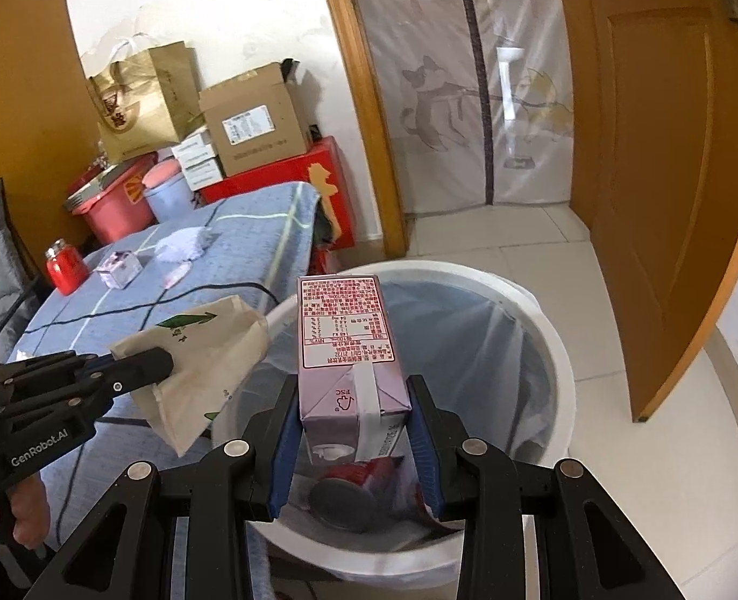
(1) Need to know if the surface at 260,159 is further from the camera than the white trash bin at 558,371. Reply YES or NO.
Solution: YES
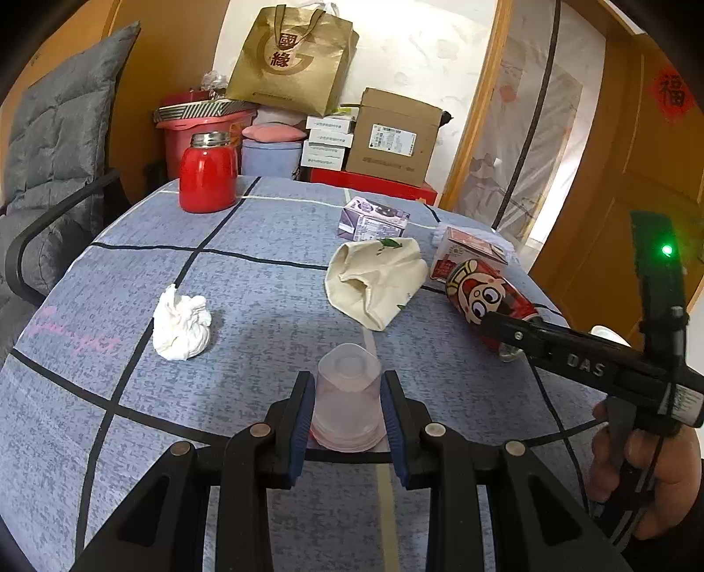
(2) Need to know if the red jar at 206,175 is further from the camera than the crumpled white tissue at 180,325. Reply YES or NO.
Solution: YES
